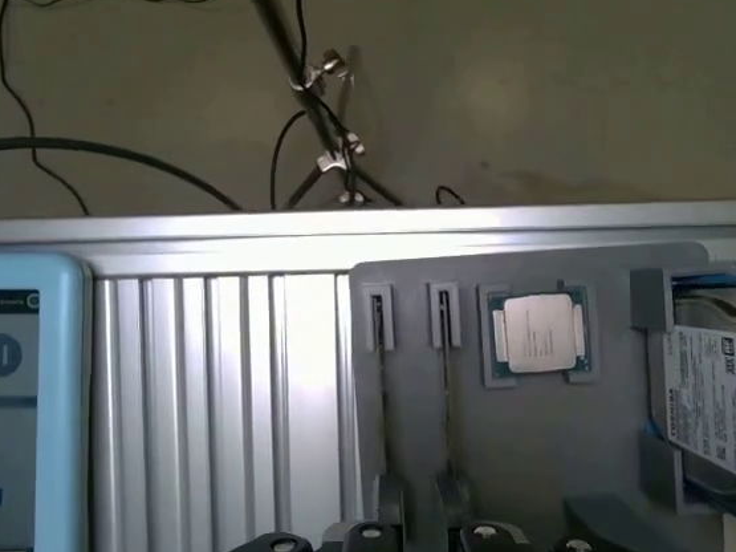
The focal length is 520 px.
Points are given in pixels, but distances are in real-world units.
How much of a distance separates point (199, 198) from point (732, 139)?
1.208 m

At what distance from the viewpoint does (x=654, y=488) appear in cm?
27.8

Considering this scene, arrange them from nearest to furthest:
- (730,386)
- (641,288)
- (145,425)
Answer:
(730,386)
(641,288)
(145,425)

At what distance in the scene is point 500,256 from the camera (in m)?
0.301

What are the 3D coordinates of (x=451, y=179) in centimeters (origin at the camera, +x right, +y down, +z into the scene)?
(18.7, -21.4, 117.2)

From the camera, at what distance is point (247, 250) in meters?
0.317

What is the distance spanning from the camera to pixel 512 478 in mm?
296

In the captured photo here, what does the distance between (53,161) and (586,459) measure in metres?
1.300

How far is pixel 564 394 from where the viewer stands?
0.972 feet

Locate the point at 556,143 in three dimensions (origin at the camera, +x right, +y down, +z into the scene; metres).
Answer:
(0.423, -0.296, 1.174)

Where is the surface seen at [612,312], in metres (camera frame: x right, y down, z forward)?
(0.140, 0.021, 0.296)

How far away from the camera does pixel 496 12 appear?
1.197 metres

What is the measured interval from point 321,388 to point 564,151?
40.88 inches

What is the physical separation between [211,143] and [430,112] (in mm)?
500

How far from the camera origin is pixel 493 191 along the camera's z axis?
1168 millimetres

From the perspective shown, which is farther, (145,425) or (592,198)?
(592,198)

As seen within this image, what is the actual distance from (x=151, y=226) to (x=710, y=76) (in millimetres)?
1318

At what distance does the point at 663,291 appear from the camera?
0.261 meters

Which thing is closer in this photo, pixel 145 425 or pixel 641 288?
pixel 641 288

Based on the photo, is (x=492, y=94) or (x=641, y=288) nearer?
(x=641, y=288)

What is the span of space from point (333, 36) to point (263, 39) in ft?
0.529

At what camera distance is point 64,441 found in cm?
28.1

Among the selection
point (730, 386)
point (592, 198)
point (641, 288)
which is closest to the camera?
point (730, 386)
